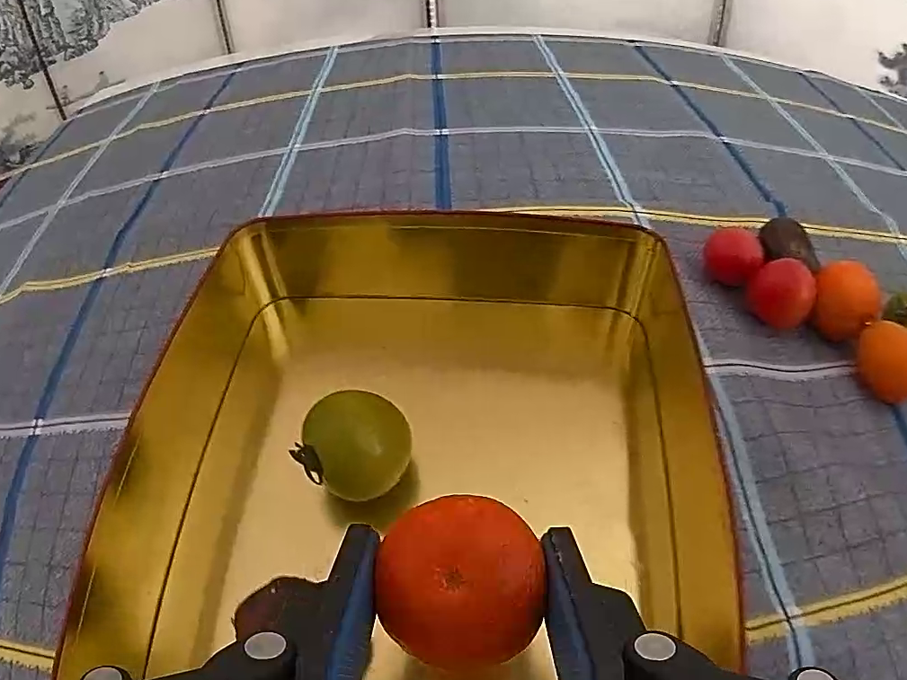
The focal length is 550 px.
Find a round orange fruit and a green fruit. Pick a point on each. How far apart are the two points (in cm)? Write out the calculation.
Round orange fruit: pixel (891, 362), depth ≈ 19.0 cm
Green fruit: pixel (356, 443), depth ≈ 16.9 cm
Gap across the image ≈ 22.7 cm
Depth gap = 19.0 - 16.9 = 2.1 cm
Straight-line distance = √(gap across the image² + depth gap²) = √(22.7² + 2.1²) = 22.8 cm
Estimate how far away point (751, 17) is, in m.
0.681
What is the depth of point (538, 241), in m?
0.209
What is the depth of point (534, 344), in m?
0.227
